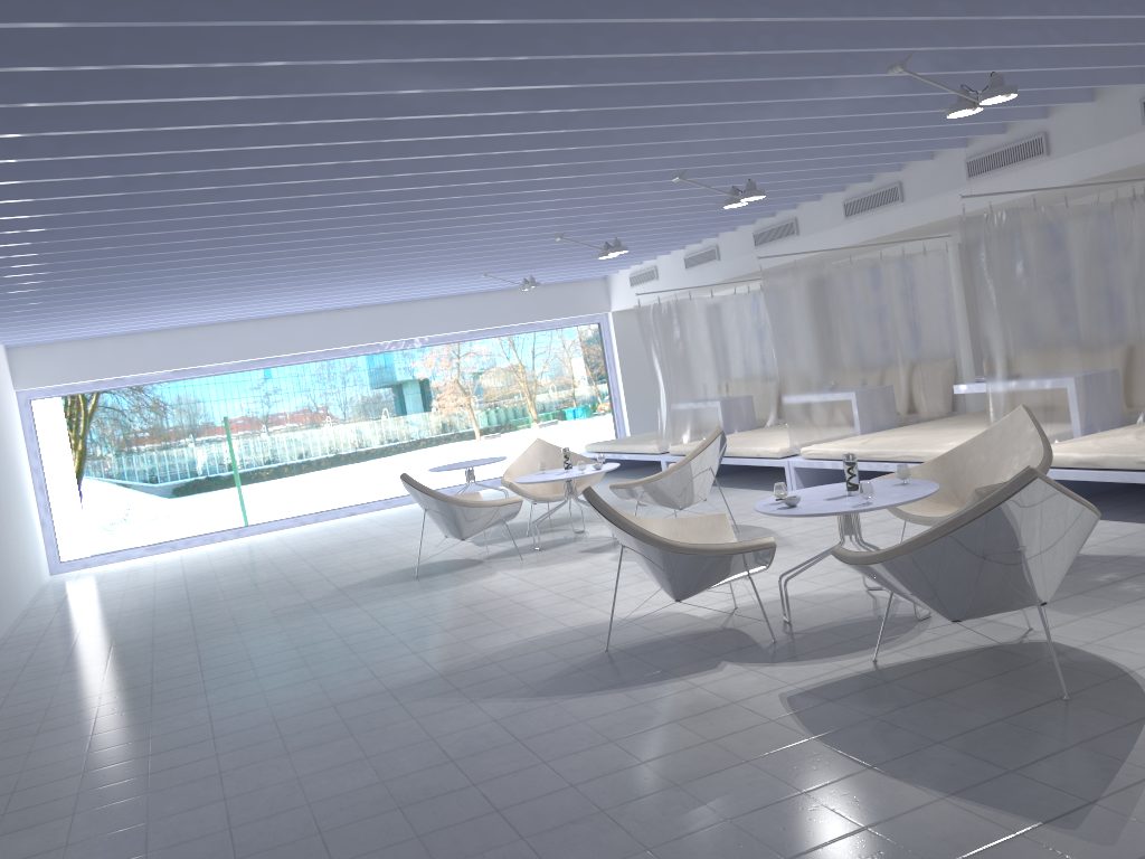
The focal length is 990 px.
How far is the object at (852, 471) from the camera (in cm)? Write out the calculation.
Endpoints: (846, 452), (852, 495)
Actual size ≈ 19.4 cm
Apparent size = √((852 − 846)² + (495 − 452)²) = 43 px
Distance from the camera = focal length × actual size ÷ apparent size = 990 × 19.4 ÷ 43 = 446.7 cm
